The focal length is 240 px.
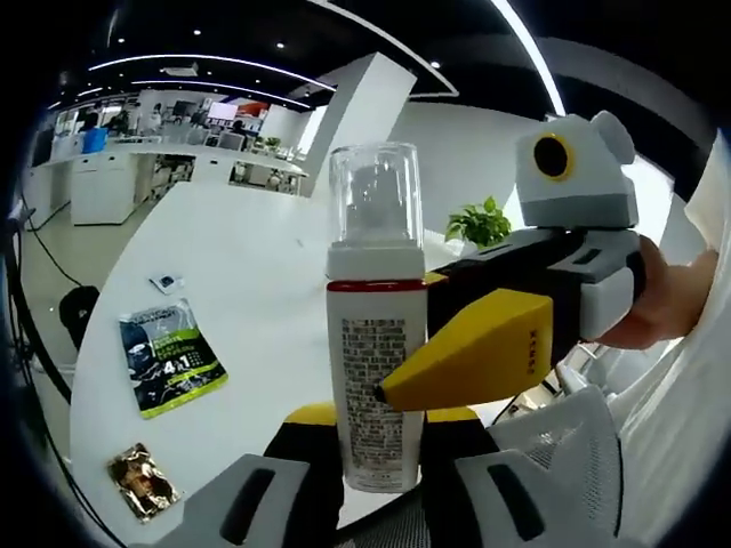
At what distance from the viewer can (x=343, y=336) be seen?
0.208 feet

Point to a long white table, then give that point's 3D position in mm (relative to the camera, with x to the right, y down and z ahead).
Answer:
(244,264), at (-258, -47, 419)

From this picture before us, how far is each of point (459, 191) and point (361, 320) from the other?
120.30 inches

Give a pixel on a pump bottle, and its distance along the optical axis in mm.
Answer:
(375,330), 62 mm

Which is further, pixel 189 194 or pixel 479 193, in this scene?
pixel 479 193

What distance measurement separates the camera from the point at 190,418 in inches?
6.07

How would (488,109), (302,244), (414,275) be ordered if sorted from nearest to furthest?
(414,275), (302,244), (488,109)

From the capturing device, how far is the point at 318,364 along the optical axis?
295mm

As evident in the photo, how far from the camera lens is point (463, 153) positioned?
2.599 meters

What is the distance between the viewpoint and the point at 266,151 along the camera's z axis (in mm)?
3987

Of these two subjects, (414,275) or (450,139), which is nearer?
(414,275)

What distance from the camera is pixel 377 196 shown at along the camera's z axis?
62mm

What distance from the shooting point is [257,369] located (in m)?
0.247

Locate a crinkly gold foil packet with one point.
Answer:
(143,482)

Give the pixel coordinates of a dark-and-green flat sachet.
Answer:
(171, 357)

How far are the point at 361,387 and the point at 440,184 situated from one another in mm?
3207

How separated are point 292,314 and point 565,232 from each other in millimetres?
358

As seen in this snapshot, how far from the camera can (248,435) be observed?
0.174 meters

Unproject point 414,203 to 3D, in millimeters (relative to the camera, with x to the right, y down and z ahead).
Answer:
(10, -24, 64)

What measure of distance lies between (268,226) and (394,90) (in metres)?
2.833

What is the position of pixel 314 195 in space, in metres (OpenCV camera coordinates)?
(-0.743, -1.097, 2.654)
